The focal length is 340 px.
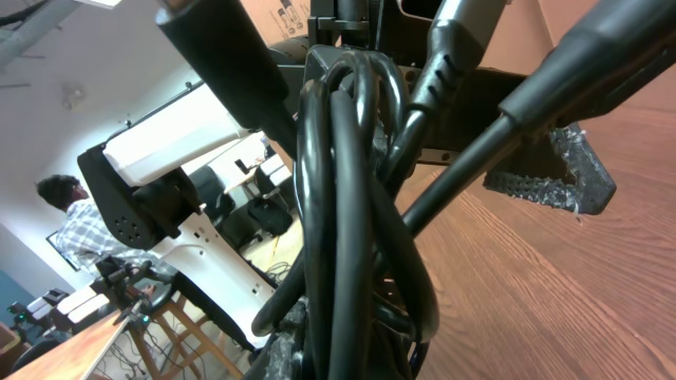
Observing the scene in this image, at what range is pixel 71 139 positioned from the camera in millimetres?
3510

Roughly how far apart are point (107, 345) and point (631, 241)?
166.4 centimetres

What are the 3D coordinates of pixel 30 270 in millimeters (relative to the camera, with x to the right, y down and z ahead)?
(-3185, 866, 3552)

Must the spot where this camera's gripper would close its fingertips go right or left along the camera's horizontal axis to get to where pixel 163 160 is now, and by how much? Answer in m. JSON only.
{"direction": "left", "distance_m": 0.175}

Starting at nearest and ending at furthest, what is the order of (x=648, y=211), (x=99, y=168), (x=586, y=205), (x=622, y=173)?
(x=586, y=205) → (x=99, y=168) → (x=648, y=211) → (x=622, y=173)

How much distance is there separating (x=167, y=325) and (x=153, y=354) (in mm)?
288

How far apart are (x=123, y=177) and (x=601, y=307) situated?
57.9cm

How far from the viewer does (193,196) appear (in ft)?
1.423

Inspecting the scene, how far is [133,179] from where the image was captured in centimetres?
36.7

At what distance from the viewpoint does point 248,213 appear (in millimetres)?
3551

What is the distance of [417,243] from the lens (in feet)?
2.454

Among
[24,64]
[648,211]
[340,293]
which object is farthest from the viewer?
[24,64]

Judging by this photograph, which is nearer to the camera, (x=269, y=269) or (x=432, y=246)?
(x=432, y=246)

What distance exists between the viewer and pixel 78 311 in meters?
1.575

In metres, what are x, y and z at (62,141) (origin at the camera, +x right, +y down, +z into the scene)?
(-2.806, -0.473, 3.503)

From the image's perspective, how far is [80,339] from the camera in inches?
63.22

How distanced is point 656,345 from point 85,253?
2395mm

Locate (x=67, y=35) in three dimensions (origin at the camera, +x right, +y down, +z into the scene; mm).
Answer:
(-2577, -1466, 3269)

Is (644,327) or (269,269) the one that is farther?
(269,269)

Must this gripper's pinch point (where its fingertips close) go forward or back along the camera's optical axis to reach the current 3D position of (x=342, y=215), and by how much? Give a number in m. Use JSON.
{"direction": "back", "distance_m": 0.026}

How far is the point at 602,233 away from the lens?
0.506 m

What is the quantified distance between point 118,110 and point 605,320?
162.84 inches

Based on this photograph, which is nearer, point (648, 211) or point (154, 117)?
point (154, 117)

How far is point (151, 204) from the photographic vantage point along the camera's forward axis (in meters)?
0.385

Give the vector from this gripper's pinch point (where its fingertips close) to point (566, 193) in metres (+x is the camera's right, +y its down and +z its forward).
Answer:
(0.106, -0.032, 0.061)

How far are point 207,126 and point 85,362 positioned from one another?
149.7 centimetres

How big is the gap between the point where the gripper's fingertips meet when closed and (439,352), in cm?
47.3
